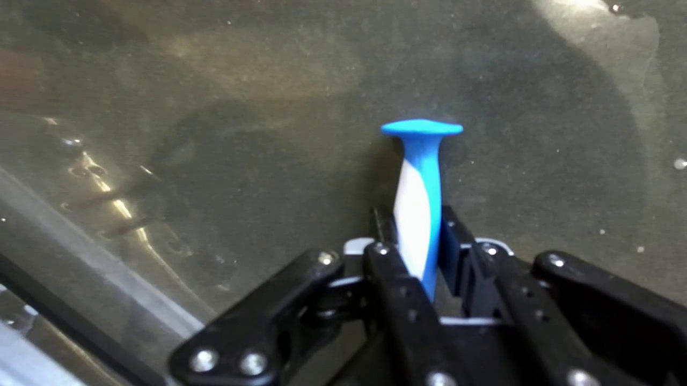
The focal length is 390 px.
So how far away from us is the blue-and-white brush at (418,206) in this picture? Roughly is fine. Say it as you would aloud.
fifteen centimetres
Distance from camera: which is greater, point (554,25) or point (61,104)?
point (61,104)
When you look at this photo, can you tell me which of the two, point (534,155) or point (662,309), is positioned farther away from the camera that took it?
point (534,155)
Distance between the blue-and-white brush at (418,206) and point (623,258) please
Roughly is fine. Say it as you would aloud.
nine centimetres
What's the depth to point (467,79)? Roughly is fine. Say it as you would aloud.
fifteen centimetres
